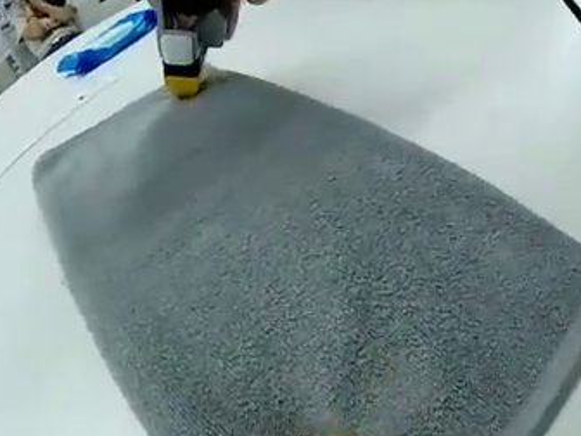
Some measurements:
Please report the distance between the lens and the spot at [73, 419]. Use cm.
13.6 cm
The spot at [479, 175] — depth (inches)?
7.3 in
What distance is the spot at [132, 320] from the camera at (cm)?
14.6 cm
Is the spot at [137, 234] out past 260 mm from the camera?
no
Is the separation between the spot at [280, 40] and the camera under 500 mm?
yes
